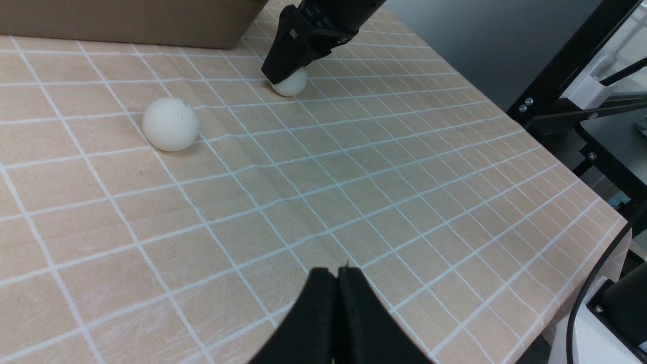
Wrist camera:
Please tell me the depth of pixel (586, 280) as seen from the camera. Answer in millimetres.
475
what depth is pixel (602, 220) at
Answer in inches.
26.0
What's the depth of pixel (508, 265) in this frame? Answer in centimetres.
45.3
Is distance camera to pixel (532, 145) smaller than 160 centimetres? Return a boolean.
true
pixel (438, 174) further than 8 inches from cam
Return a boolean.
true
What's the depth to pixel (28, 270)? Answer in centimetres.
23.3
